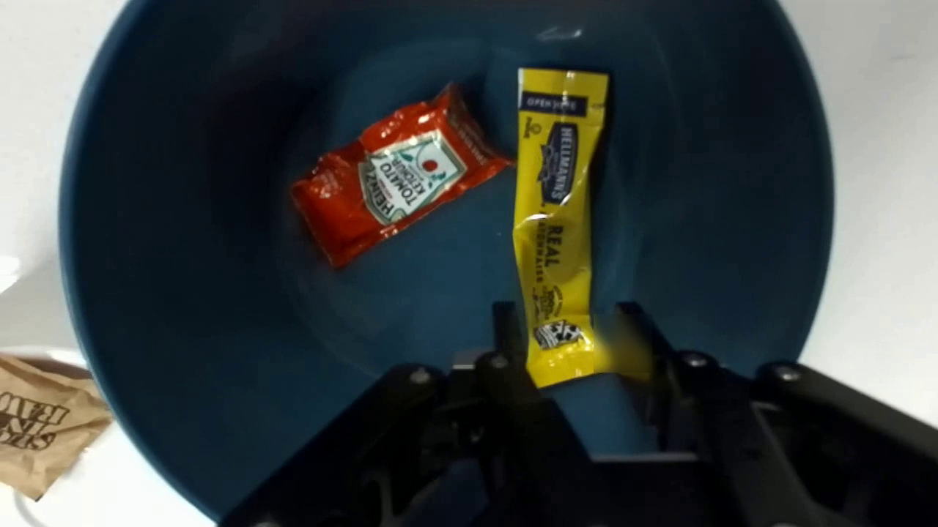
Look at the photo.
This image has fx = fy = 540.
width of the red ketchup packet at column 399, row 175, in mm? 34 mm
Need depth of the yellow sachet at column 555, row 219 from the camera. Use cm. 17.9 cm
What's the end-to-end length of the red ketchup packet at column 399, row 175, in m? 0.061 m
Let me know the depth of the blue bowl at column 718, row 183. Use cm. 16.0 cm
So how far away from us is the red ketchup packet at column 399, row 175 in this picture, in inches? 6.6 in
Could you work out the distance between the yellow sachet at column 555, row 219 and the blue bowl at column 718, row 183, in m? 0.050 m
